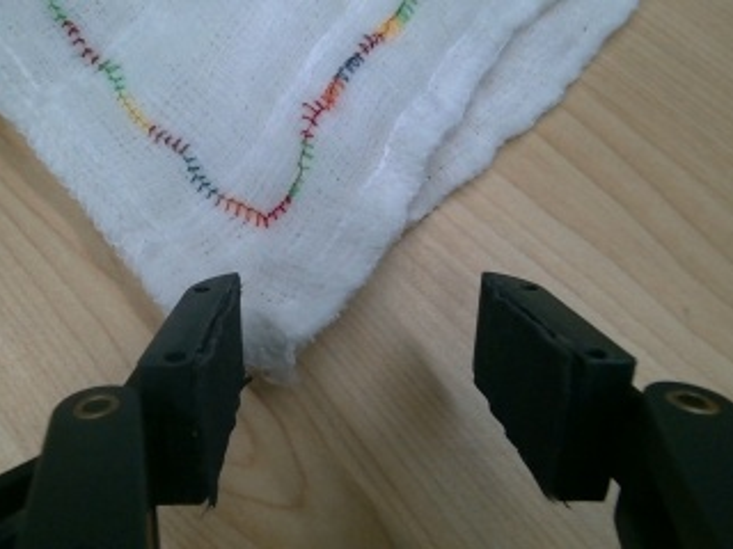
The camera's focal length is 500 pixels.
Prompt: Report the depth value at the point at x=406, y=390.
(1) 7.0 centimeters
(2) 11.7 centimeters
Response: 2

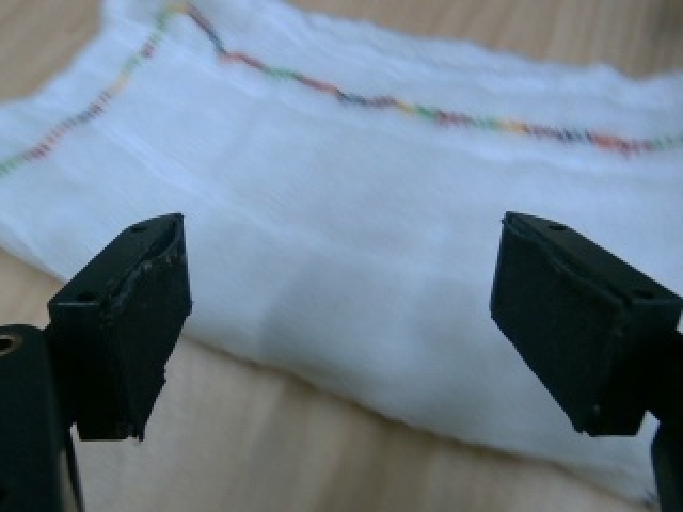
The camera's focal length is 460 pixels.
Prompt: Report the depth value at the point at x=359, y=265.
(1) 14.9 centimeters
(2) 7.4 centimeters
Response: 1

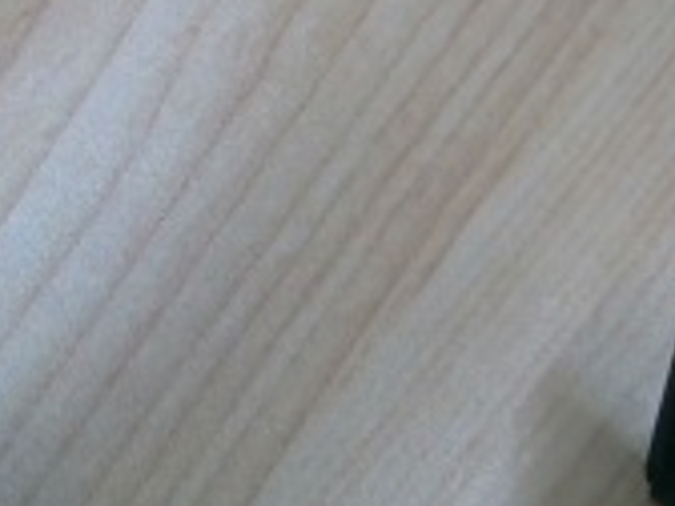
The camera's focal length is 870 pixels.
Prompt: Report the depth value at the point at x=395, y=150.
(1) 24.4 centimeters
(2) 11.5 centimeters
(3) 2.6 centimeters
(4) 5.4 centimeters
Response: 2

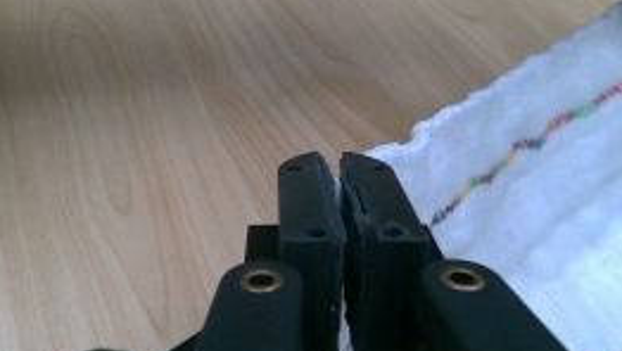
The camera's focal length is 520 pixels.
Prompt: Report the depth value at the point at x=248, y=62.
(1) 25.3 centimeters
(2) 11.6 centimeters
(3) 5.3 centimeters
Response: 1

